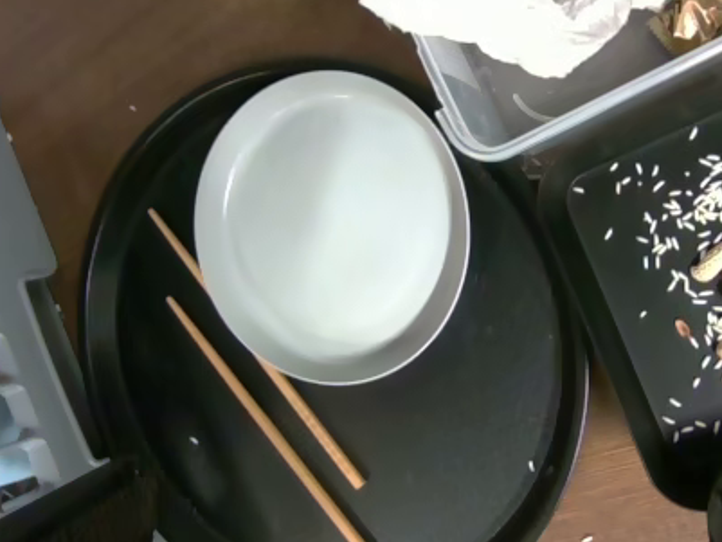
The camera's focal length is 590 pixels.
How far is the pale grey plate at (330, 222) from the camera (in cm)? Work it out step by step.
Physical size ~ 19.1 cm
Opposite edges: (332, 71), (332, 384)
Size in pixels = 384 - 71 = 313 px
Depth = focal length * physical size / size in pixels = 590 * 19.1 / 313 = 36.0 cm
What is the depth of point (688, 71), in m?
0.256
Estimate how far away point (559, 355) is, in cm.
32.7
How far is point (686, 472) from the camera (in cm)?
30.8
